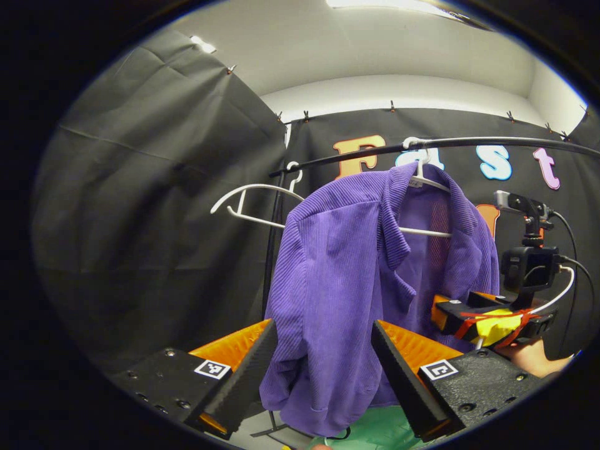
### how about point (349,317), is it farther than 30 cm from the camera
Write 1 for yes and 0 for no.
0

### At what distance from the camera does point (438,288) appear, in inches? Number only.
9.7

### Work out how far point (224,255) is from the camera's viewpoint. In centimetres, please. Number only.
75.9

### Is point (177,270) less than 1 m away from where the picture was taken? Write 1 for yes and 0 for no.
1

